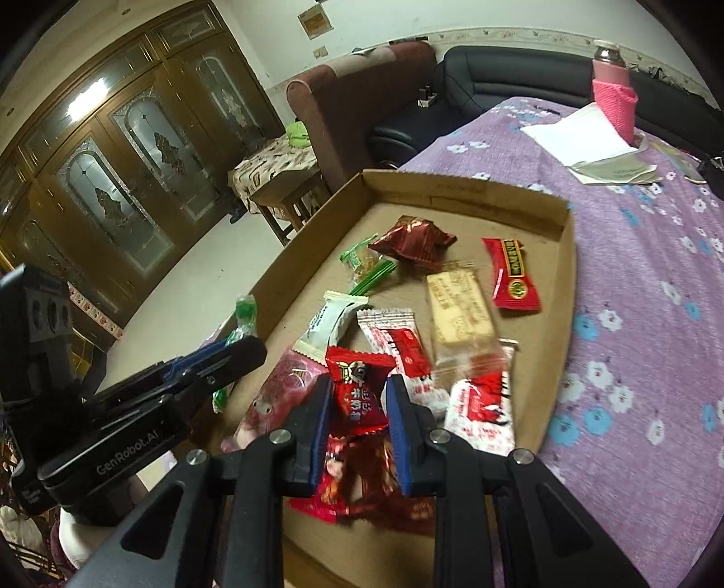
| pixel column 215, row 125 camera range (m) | 2.125 |
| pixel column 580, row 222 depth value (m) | 0.188 |
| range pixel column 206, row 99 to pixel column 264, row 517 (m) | 3.260 |
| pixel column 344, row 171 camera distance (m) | 1.220 |
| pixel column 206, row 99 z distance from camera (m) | 1.898 |
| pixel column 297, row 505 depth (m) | 0.128 |
